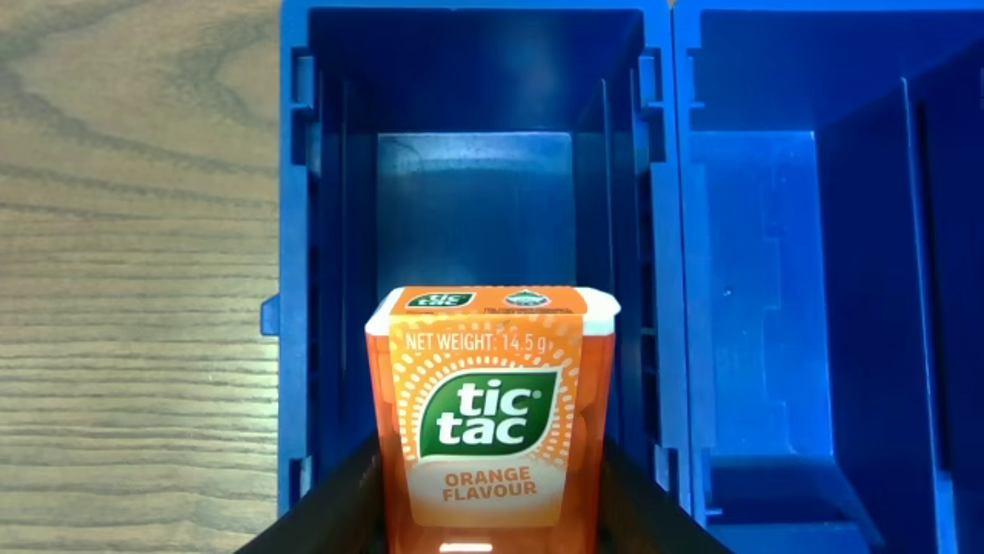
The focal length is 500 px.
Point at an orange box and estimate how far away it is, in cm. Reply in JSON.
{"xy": [489, 354], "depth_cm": 7.3}
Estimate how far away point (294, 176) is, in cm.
12.3
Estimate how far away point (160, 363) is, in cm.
20.2
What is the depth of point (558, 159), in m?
0.205
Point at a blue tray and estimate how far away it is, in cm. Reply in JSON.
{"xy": [832, 106], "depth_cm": 18.3}
